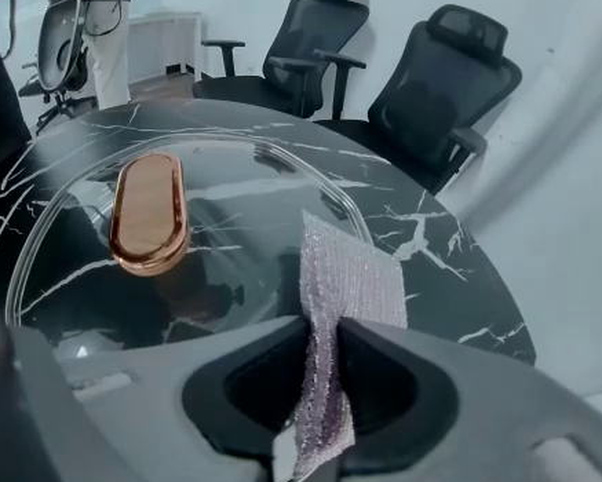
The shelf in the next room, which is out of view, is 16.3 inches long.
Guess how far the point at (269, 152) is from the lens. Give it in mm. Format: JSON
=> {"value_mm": 239}
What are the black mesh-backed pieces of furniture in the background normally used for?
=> Sitting on
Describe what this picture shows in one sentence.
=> A gripper holds a sparkly, pale purple piece of cloth over a dark round table with a clear item and a shiny copper-coloured oval on it, with office chairs behind.
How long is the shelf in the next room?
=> The shelf in the next room is 16.3 inches long.
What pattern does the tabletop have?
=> White marble-like veins
